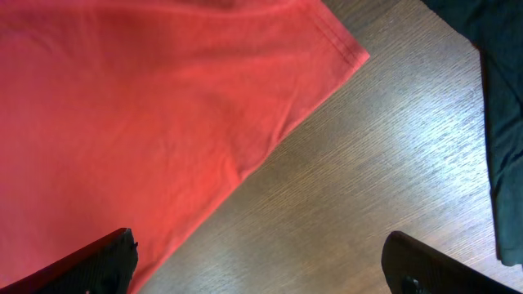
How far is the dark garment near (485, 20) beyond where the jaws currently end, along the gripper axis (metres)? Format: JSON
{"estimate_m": 0.155}
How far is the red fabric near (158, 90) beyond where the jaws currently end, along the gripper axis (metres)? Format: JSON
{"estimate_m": 0.169}
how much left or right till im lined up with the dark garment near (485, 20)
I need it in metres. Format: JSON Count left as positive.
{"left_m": -0.174}
